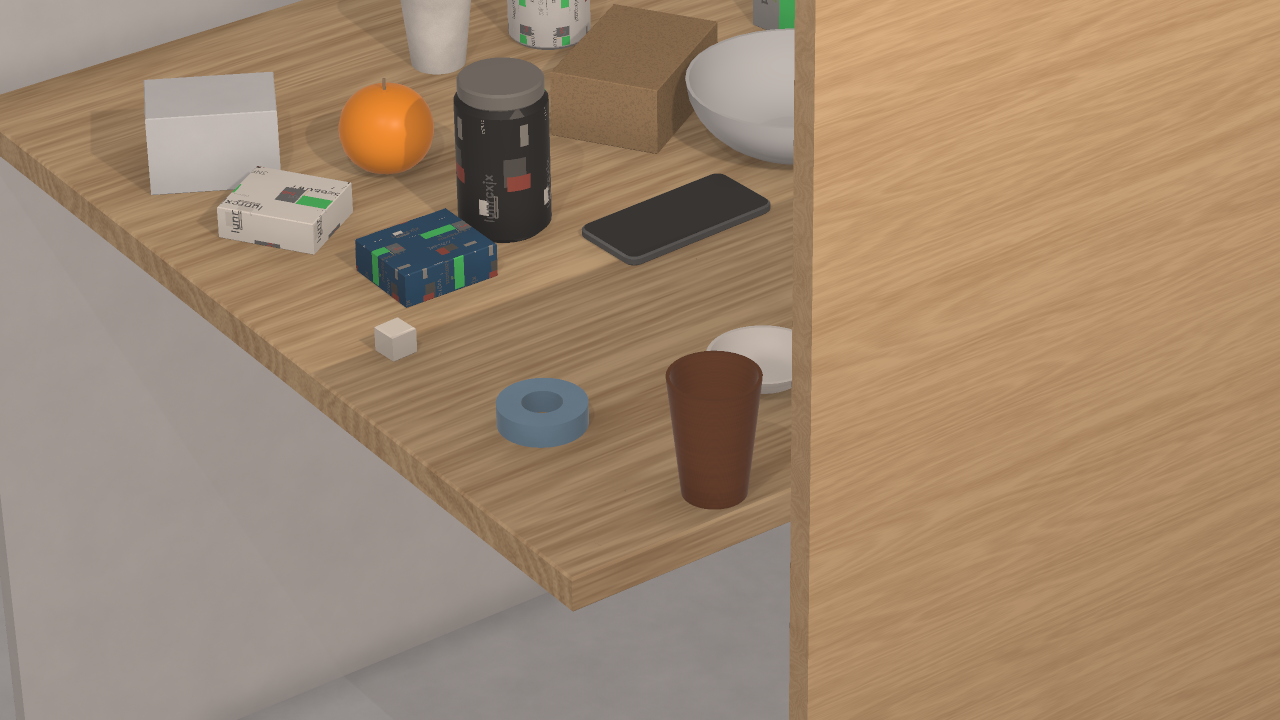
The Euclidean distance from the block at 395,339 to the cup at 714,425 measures 1 foot.
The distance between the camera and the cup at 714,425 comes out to 10 feet.
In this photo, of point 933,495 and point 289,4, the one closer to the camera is point 933,495.
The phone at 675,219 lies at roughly 11 feet from the camera.
